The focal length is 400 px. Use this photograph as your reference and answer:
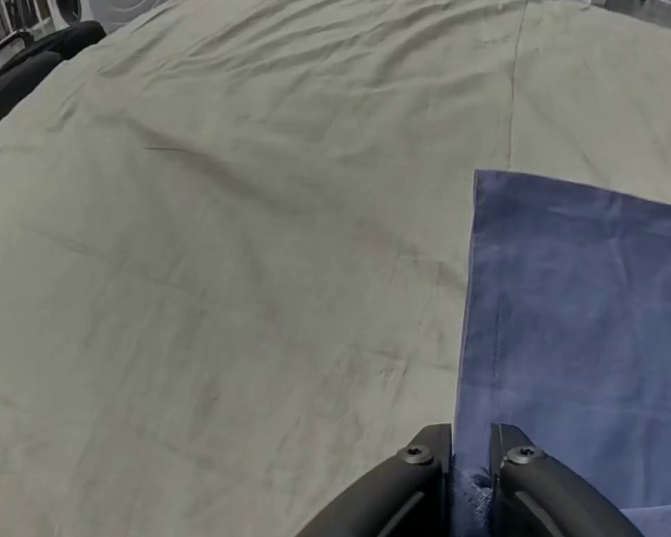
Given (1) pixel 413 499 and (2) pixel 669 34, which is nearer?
(1) pixel 413 499

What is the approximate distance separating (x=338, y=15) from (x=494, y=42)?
239mm

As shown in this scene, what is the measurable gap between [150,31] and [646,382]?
0.865 metres

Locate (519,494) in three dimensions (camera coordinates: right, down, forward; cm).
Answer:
(3.5, 4.9, 6.9)

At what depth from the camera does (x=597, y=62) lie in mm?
366

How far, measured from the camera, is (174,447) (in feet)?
0.605

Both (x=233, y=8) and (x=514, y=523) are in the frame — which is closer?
(x=514, y=523)

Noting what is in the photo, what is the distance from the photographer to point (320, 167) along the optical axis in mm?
289

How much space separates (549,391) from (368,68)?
1.177 ft

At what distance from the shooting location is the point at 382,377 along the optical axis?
18.7cm

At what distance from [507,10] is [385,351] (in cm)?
58.0

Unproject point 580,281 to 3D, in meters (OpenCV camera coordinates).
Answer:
(0.134, 0.008, 0.191)

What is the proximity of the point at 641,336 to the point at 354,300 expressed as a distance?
15.8cm

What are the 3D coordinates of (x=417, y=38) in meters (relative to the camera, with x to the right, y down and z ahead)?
(0.084, -0.284, 0.431)

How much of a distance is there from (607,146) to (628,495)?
27.2 cm

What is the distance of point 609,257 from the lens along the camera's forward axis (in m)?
0.196

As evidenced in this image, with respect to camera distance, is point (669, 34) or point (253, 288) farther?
point (669, 34)

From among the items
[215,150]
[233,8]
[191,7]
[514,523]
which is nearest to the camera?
[514,523]

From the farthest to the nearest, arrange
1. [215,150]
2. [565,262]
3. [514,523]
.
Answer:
[215,150]
[565,262]
[514,523]

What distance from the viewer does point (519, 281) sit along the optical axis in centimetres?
20.0

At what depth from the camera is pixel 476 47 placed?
15.75 inches

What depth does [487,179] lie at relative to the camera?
0.250m

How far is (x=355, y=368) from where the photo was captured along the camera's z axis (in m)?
0.193
